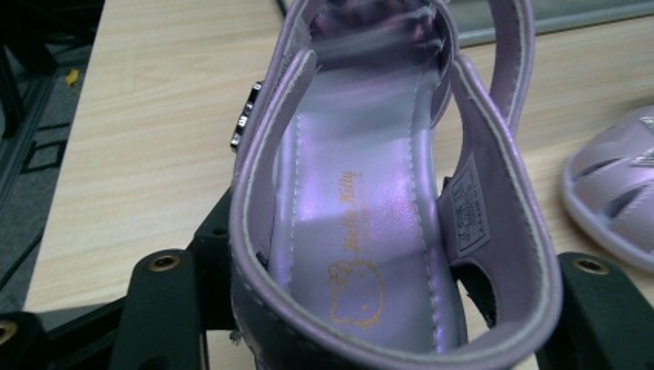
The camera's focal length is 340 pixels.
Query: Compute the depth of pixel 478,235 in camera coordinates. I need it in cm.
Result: 7.4 cm.
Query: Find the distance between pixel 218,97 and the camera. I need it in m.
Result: 0.231 m.
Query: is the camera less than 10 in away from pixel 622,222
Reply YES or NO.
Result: YES.
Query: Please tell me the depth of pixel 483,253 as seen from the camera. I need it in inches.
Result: 2.9 in.
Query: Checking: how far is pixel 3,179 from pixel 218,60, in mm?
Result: 1141 mm.
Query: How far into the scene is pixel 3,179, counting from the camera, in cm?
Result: 98.6 cm.
